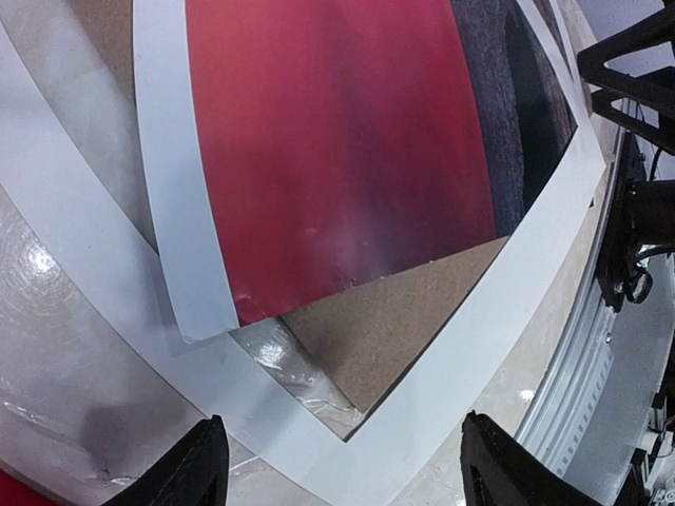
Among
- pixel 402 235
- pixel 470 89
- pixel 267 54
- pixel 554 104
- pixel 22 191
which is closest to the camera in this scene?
pixel 22 191

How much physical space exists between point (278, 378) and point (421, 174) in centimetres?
9.5

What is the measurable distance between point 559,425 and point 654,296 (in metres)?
0.318

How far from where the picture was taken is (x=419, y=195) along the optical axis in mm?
146

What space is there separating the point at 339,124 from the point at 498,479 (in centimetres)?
11.7

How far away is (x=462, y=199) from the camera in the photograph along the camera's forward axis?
0.522ft

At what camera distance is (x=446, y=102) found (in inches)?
6.03

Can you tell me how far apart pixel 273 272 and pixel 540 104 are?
0.196m

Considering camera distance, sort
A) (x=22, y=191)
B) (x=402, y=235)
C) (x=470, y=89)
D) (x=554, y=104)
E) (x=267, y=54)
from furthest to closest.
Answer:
(x=554, y=104) > (x=470, y=89) > (x=402, y=235) > (x=267, y=54) > (x=22, y=191)

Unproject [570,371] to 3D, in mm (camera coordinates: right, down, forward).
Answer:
(176, 89, 236)

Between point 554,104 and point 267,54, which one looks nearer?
point 267,54

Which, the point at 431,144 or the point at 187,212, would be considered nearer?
the point at 187,212

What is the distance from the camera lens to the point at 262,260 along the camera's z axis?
0.114m

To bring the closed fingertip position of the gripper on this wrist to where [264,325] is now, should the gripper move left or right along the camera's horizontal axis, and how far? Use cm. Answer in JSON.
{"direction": "left", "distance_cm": 2.5}

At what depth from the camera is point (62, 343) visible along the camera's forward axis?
0.277 ft

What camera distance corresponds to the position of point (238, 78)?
10.6 centimetres

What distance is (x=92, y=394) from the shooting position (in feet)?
0.290

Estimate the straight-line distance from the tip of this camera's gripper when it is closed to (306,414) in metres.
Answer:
0.034

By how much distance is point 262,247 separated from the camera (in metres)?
0.113

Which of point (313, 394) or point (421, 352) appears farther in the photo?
point (421, 352)

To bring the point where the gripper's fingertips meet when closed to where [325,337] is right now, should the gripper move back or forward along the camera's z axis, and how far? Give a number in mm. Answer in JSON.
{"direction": "forward", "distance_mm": 33}

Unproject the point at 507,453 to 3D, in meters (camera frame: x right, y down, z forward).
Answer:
(0.037, 0.044, 0.068)

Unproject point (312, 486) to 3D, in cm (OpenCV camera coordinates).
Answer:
(-1.0, 9.2, 12.8)

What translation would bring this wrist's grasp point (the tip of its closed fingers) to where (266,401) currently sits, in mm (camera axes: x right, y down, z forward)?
(-26, -1, 23)

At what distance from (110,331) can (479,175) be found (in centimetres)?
16.2

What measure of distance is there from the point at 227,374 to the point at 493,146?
0.158 metres

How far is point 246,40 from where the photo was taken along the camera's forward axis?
10.6cm
